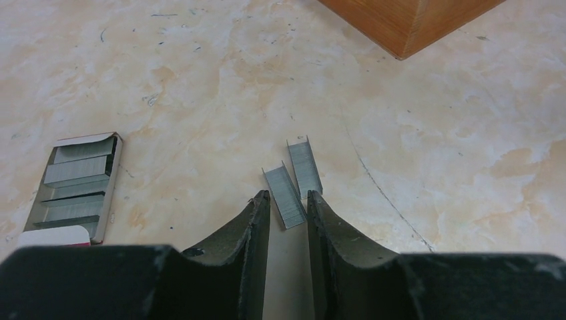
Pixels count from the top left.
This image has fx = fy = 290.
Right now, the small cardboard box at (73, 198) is 122 millimetres from the gripper tips.
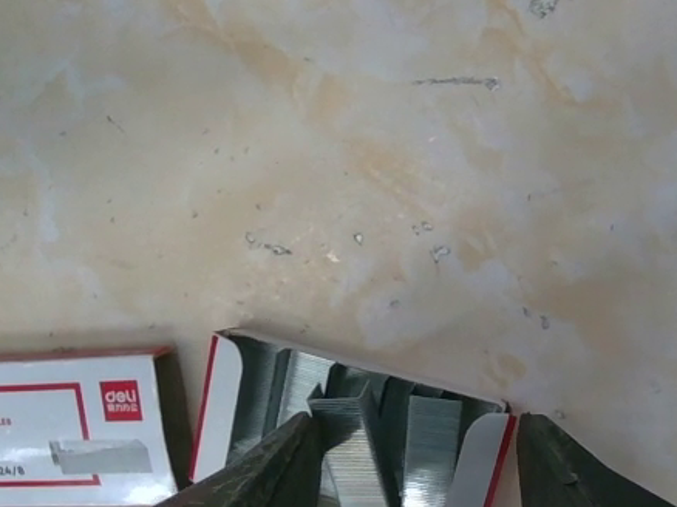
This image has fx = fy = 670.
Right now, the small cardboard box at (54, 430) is 91 millimetres from the gripper tips.
